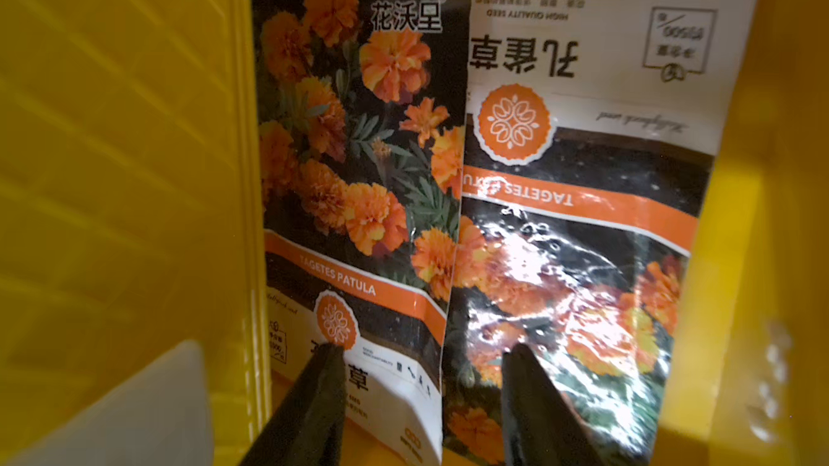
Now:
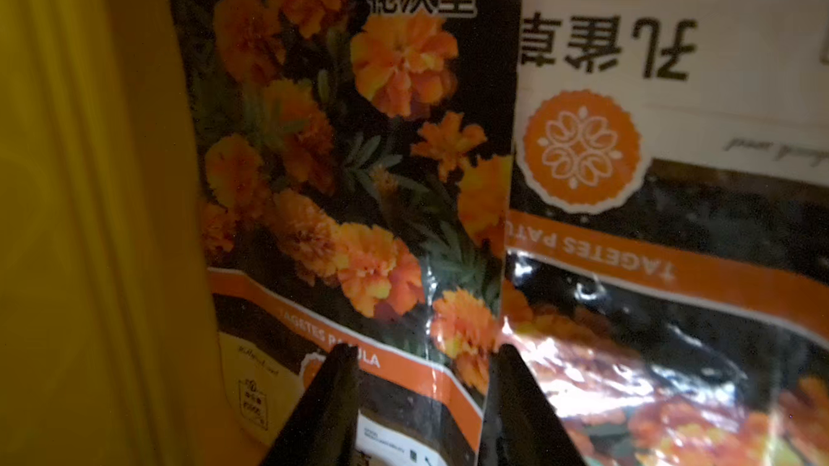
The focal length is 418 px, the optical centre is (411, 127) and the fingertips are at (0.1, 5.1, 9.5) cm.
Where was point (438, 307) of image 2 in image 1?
[418, 244]
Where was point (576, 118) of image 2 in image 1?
[510, 102]
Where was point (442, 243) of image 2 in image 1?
[421, 193]
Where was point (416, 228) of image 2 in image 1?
[403, 183]
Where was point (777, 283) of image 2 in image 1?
[630, 203]
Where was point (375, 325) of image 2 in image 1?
[372, 261]
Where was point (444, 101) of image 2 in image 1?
[421, 90]
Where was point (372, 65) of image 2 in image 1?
[374, 65]
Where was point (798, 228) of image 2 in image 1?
[639, 167]
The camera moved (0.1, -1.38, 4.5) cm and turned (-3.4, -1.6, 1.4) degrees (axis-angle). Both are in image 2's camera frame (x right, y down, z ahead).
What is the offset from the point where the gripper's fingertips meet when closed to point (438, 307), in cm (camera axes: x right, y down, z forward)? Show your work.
In image 1: (418, 244)
Lens distortion: small
Corrected for the turn = (418, 244) rotated by (3.4, 1.6, -1.4) degrees = (432, 217)
Parallax in y = 217 - 307 = -90 px
Pixels from centre = 217 - 127 = 90 px
Depth = (focal length × move down - pixels from centre × move ahead) / parallax = (418 × (-1.38) - 90 × 4.5) / (-90) = (-576.84 - 405) / (-90) = -981.84 / (-90) = 10.9 cm
Right of the camera ≈ 0.7 cm
Down from the camera ≈ 4.4 cm
Offset = (right, down, depth) - fingertips = (0.7, 4.4, 10.9) - (0.1, 5.1, 9.5) = (0.6, -0.7, 1.4) cm
Between the fingers? no
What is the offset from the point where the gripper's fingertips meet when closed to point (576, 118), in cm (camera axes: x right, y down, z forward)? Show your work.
In image 1: (510, 102)
Lens distortion: small
Corrected for the turn = (510, 102) rotated by (3.4, 1.6, -1.4) degrees = (522, 74)
Parallax in x = 522 - 576 = -54 px
Pixels from centre = 522 - 411 = 111 px
Depth = (focal length × move right - pixels from centre × move ahead) / parallax = (418 × 0.1 - 111 × 4.5) / (-54) = (41.8 - 499.5) / (-54) = -457.7 / (-54) = 8.5 cm
Right of the camera = (x - centre x) × depth / focal length = (576 - 411) × 8.5 / 418 = 3.4 cm
Down from the camera = (y - centre y) × depth / focal length = (118 - 127) × 8.5 / 418 = -0.2 cm
Offset = (right, down, depth) - fingertips = (3.4, -0.2, 8.5) - (0.1, 5.1, 9.5) = (3.3, -5.3, -1.0) cm
Between the fingers? no
